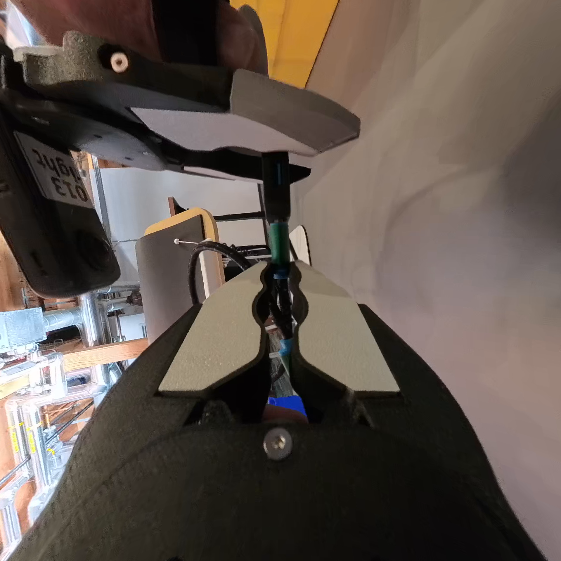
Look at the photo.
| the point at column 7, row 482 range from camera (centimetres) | 221.0 |
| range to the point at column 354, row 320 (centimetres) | 8.5 |
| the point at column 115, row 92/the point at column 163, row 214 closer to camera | point at column 115, row 92 |
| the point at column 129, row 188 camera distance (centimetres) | 436.9 |
